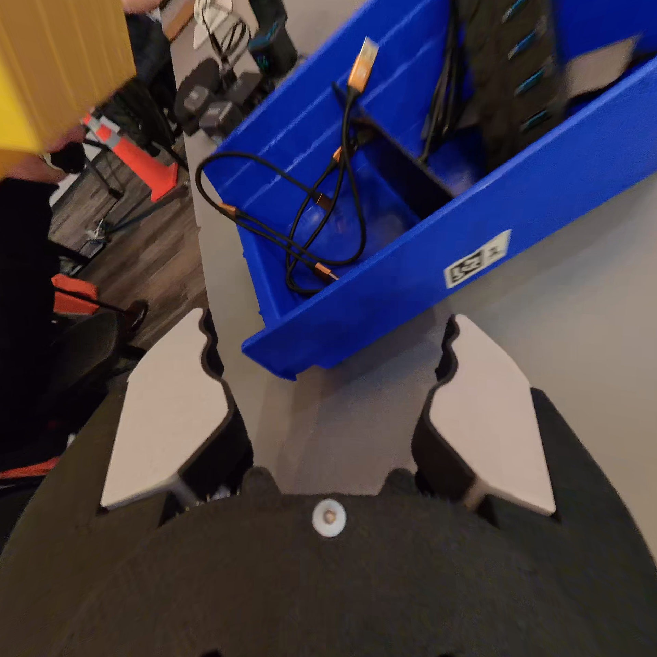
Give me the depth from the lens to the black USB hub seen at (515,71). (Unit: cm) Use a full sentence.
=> The camera is 17.1 cm from the black USB hub seen at (515,71).
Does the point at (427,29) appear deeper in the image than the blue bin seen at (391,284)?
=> yes
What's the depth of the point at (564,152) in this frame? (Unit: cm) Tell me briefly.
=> Depth: 11.6 cm.
